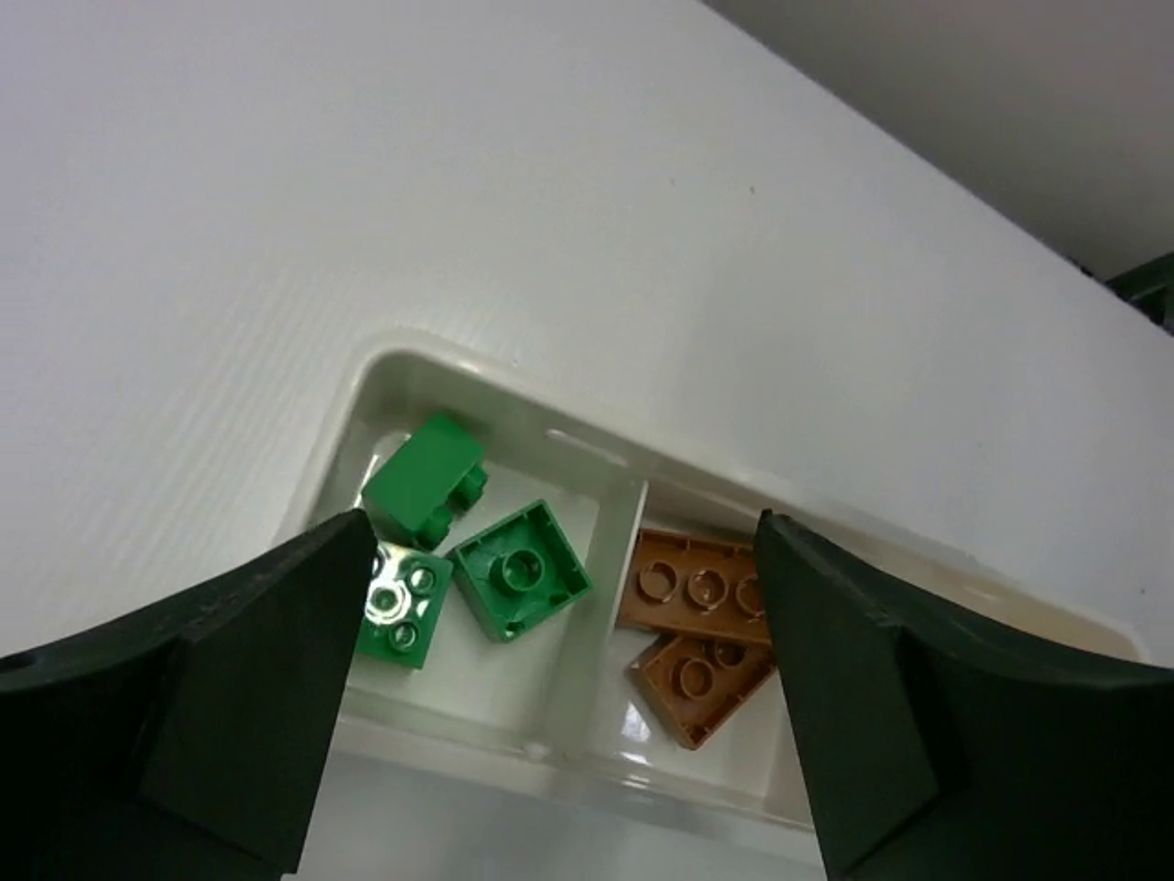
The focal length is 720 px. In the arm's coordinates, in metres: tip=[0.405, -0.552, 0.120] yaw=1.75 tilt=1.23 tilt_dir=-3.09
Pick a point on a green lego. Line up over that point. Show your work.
Green lego: at (520, 573)
Where the gripper would land: (491, 581)
Error right in the image ≈ 0.010 m
Error up in the image ≈ 0.003 m
Image right, in the arm's axes = (cos(yaw), sin(yaw)) = (cos(1.75), sin(1.75)) = (-0.178, 0.984)
Image up, in the arm's axes = (-sin(yaw), cos(yaw)) = (-0.984, -0.178)
Move = error right × image right + error up × image up = 0.010 × (-0.178, 0.984) + 0.003 × (-0.984, -0.178) = (-0.005, 0.009) m
New position = tip + move = (0.405, -0.552) + (-0.005, 0.009) = (0.400, -0.543) m
Distance to move = √((-0.005)² + 0.009²) = 0.010 m
Lined up before the move (within 0.02 m)? 0.010 < 0.02, so yes
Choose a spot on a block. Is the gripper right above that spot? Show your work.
Block: at (409, 579)
Where the gripper would land: (491, 581)
Error right in the image ≈ -0.024 m
Error up in the image ≈ -0.001 m
Image right, in the arm's axes = (cos(yaw), sin(yaw)) = (cos(1.75), sin(1.75)) = (-0.178, 0.984)
Image up, in the arm's axes = (-sin(yaw), cos(yaw)) = (-0.984, -0.178)
Move = error right × image right + error up × image up = -0.024 × (-0.178, 0.984) + (-0.001) × (-0.984, -0.178) = (0.005, -0.023) m
New position = tip + move = (0.405, -0.552) + (0.005, -0.023) = (0.410, -0.575) m
Distance to move = √(0.005² + (-0.023)²) = 0.024 m
Lined up (within 0.02 m)? 0.024 ≥ 0.02, so no
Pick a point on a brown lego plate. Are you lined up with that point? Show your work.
Brown lego plate: at (694, 680)
Where the gripper would land: (491, 581)
Error right in the image ≈ 0.072 m
Error up in the image ≈ -0.028 m
Image right, in the arm's axes = (cos(yaw), sin(yaw)) = (cos(1.75), sin(1.75)) = (-0.178, 0.984)
Image up, in the arm's axes = (-sin(yaw), cos(yaw)) = (-0.984, -0.178)
Move = error right × image right + error up × image up = 0.072 × (-0.178, 0.984) + (-0.028) × (-0.984, -0.178) = (0.015, 0.076) m
New position = tip + move = (0.405, -0.552) + (0.015, 0.076) = (0.420, -0.476) m
Distance to move = √(0.015² + 0.076²) = 0.077 m
Lined up (within 0.02 m)? 0.077 ≥ 0.02, so no
